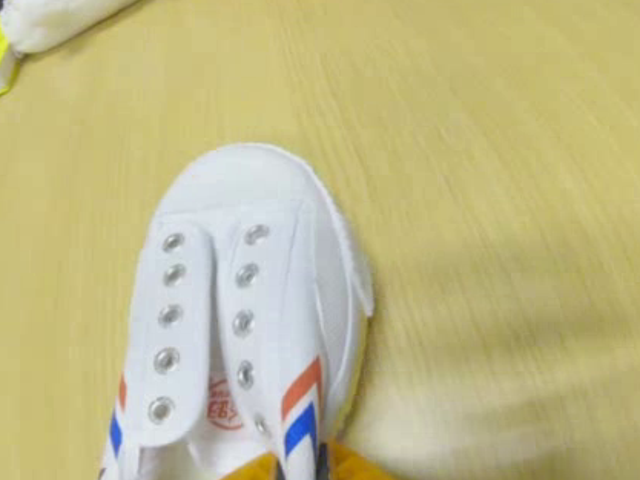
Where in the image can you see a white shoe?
(244, 327)

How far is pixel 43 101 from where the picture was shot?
394mm

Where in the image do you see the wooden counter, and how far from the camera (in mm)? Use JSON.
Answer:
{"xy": [613, 220], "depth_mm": 199}

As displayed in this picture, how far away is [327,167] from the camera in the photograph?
0.257m

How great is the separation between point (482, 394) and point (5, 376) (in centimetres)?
26.1

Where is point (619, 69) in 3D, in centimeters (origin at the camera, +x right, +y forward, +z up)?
(18.2, 24.2, 11.9)

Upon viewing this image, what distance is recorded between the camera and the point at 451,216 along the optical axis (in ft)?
0.730

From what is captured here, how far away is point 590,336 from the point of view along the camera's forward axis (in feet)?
0.578

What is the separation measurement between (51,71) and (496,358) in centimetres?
49.3

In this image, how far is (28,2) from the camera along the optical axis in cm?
38.6

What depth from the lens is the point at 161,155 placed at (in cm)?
30.0

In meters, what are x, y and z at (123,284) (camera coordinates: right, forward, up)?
(-0.107, 0.254, -0.028)

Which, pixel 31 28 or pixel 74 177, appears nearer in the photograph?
pixel 74 177

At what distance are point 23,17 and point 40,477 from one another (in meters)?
0.488

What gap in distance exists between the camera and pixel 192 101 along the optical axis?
32.2 cm

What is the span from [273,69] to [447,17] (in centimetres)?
12.9

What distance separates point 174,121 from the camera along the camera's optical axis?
1.038 ft

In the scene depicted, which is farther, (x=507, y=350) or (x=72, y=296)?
(x=72, y=296)

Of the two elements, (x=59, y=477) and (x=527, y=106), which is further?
(x=527, y=106)
